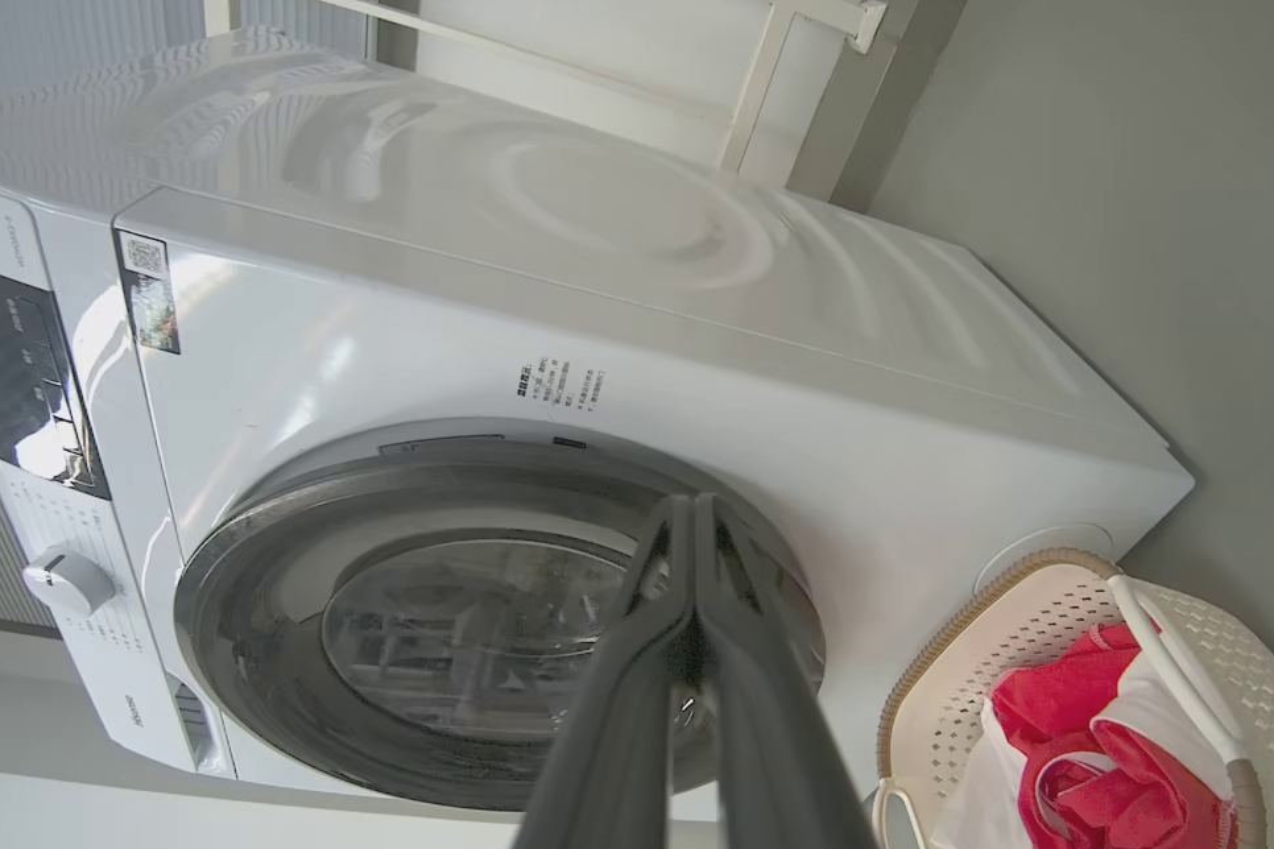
* **width (the white knob):** 0.059 m.
* **greater camera distance (the white knob, the dark control panel):** The white knob.
